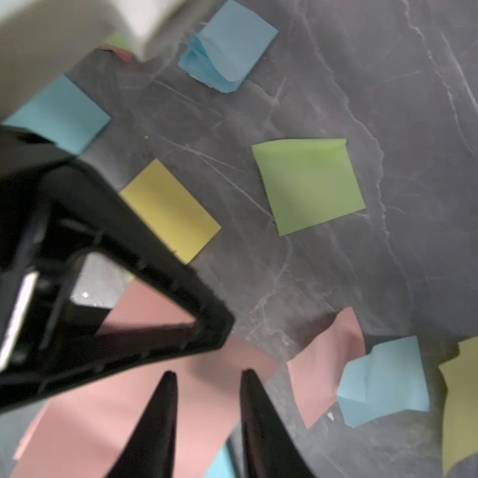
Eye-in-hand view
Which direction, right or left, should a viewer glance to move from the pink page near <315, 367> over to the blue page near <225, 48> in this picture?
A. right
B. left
B. left
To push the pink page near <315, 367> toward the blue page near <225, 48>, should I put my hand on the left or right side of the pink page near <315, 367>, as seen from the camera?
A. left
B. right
B. right
